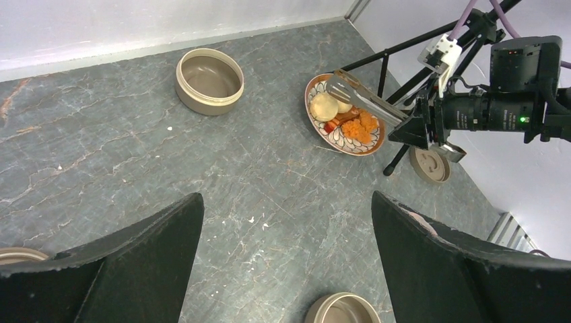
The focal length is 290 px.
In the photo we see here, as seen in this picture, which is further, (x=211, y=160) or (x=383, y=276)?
(x=383, y=276)

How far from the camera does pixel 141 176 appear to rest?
0.431 meters

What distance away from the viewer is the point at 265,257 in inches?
18.06

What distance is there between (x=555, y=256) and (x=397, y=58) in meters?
0.676

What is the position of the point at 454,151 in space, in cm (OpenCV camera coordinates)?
(27.7, -1.9, 48.9)

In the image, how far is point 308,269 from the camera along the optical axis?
0.481 metres

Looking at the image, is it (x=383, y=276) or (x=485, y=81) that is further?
(x=485, y=81)

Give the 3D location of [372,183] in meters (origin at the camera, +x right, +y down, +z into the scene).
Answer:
(0.177, 0.045, 0.624)

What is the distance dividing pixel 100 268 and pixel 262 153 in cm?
47.2

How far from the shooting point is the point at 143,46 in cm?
52.4

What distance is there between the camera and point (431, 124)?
17.72 inches

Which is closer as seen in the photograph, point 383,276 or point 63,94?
point 63,94

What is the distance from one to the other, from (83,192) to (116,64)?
0.228 metres

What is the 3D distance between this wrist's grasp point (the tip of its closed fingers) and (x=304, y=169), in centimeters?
41.3

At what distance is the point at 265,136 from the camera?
0.556 meters

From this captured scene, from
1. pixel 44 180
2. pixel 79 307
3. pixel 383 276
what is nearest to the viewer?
pixel 79 307

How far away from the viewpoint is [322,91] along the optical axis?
0.658 m

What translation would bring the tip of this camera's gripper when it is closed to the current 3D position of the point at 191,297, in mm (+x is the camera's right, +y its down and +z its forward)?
(-132, 165, 244)

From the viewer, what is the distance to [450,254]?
0.247 feet

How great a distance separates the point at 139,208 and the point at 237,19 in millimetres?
440

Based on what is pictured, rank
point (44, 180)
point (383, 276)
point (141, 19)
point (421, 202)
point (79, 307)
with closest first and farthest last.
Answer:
point (79, 307) → point (44, 180) → point (141, 19) → point (383, 276) → point (421, 202)

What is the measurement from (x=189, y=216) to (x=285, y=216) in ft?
1.263

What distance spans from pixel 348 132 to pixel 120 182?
433 millimetres

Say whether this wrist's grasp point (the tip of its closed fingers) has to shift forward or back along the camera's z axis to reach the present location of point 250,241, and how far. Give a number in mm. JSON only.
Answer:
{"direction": "forward", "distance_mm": 310}

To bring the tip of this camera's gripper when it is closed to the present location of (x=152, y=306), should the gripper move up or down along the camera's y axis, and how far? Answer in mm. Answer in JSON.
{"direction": "down", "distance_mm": 28}

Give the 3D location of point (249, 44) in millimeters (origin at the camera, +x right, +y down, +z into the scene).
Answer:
(-90, -261, 641)

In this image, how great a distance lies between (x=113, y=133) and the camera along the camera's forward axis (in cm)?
43.8
